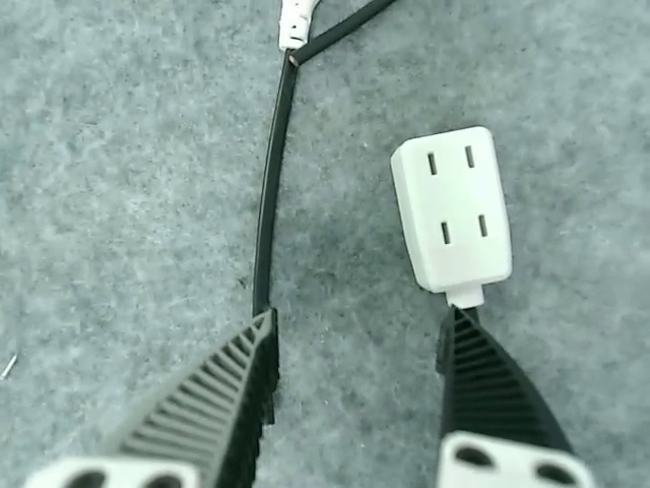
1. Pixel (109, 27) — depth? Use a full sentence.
The distance from the camera to pixel (109, 27) comes out to 16.6 cm.
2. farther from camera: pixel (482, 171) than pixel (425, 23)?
no
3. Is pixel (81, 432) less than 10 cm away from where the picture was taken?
no
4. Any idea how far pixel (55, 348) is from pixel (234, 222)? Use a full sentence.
Measured in 3D, the distance from pixel (55, 348) to pixel (234, 222) is 7.7 cm.
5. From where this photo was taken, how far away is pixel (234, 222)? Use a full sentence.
Pixel (234, 222) is at a depth of 16.4 cm.
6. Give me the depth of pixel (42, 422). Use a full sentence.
The distance from the camera to pixel (42, 422) is 16.1 cm.
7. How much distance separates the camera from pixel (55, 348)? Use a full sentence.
Pixel (55, 348) sits 16.2 cm from the camera.
